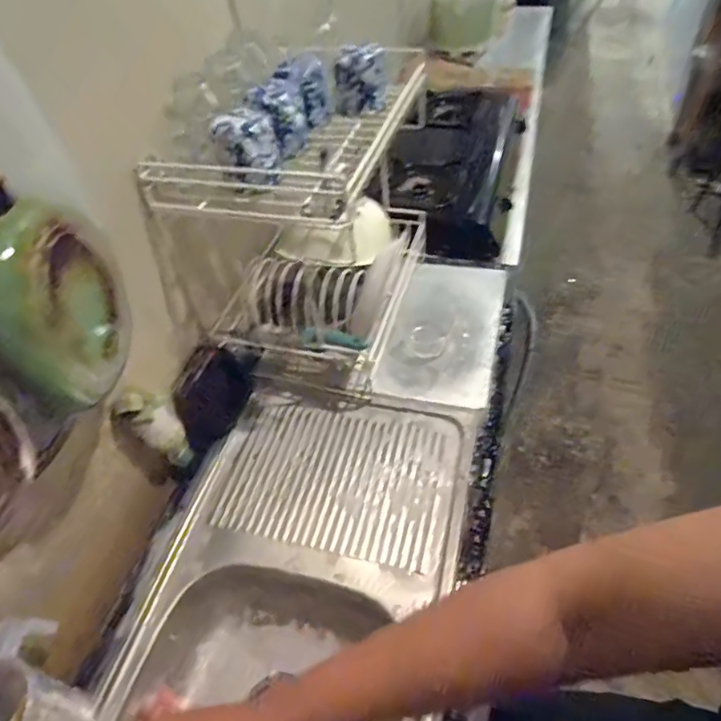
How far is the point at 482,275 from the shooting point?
1138mm

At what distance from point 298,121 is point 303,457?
0.50m

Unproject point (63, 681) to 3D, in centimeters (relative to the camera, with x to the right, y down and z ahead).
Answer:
(-35.4, 38.3, 63.0)

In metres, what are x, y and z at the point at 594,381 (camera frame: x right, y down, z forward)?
(0.856, 0.078, 1.935)

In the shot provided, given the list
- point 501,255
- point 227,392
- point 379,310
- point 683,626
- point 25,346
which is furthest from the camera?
point 501,255

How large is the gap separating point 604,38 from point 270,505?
2395mm

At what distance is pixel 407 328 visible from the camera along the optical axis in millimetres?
1037

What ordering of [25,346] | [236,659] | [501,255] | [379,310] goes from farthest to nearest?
[501,255] → [379,310] → [236,659] → [25,346]

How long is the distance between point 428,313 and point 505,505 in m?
0.99

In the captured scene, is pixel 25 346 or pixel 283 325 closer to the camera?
pixel 25 346

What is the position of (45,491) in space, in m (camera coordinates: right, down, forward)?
(-0.386, 0.160, 0.646)

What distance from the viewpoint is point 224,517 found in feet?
2.78

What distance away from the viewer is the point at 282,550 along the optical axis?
0.77 metres

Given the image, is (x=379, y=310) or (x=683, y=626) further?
(x=379, y=310)

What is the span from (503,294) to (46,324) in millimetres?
911

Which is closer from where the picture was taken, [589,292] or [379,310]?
[379,310]

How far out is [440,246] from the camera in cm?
133.6

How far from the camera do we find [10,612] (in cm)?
60.3

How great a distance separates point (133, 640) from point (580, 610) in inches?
24.11

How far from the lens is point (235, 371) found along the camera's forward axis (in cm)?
91.6

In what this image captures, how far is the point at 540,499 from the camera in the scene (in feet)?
5.77

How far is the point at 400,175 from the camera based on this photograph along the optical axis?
1.30 meters

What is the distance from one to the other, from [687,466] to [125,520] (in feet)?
5.68
